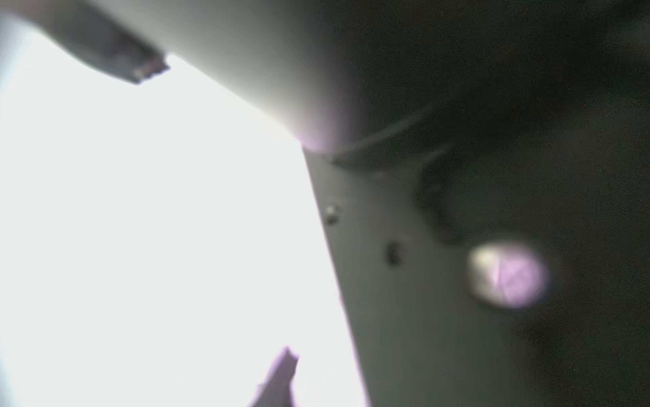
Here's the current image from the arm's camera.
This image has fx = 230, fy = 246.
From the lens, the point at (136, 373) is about 5 inches away.
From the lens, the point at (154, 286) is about 5 inches away.
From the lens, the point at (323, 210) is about 2 inches away.
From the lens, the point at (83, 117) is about 6 inches away.
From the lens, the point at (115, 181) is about 5 inches away.
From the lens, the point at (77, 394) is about 4 inches away.
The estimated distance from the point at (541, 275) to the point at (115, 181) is 8 inches.
